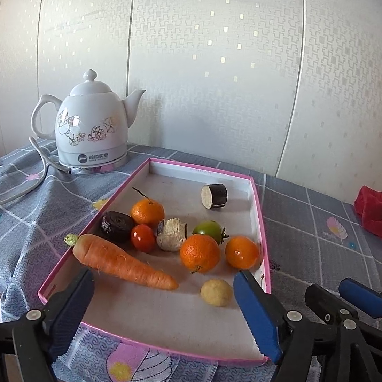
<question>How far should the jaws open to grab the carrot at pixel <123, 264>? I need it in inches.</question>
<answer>0.9</answer>
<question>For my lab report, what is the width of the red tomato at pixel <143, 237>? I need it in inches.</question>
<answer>1.0</answer>
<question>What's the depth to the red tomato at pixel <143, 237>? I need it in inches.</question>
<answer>8.6</answer>
